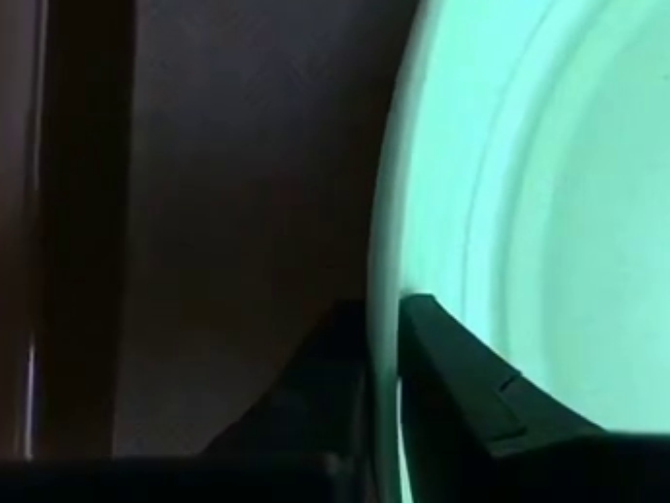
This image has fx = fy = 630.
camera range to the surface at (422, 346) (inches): 3.3
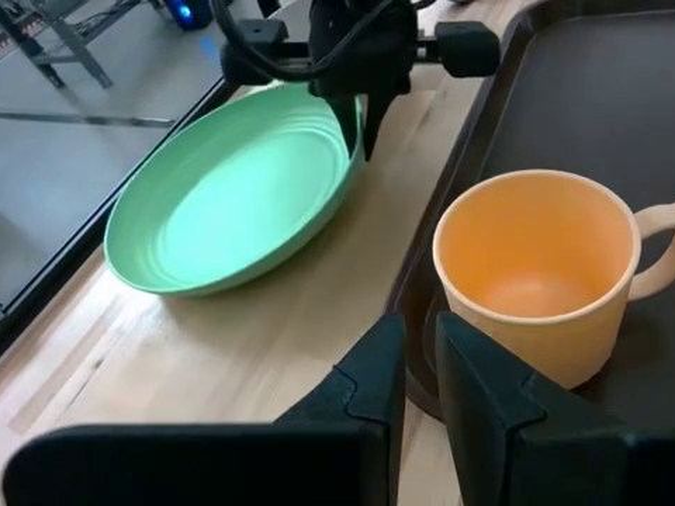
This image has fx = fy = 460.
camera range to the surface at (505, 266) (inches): 9.7
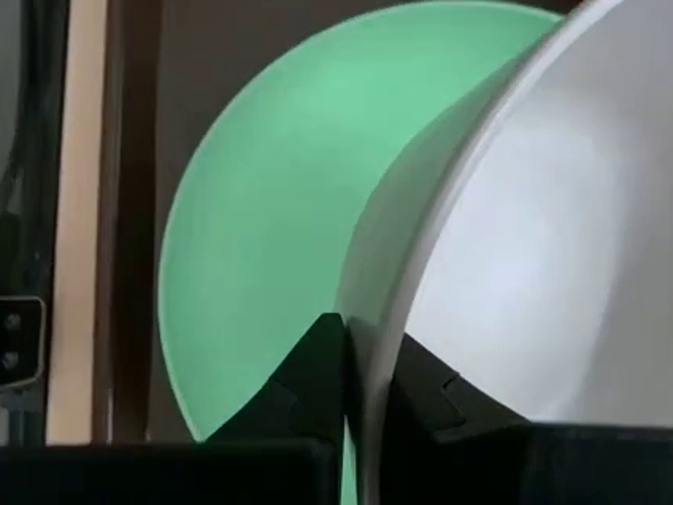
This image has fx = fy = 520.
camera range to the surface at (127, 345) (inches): 9.6
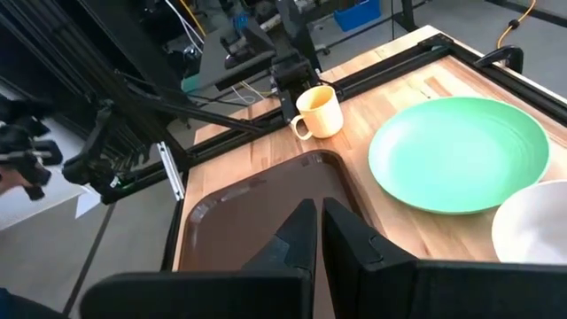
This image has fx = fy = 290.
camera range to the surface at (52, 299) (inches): 71.9
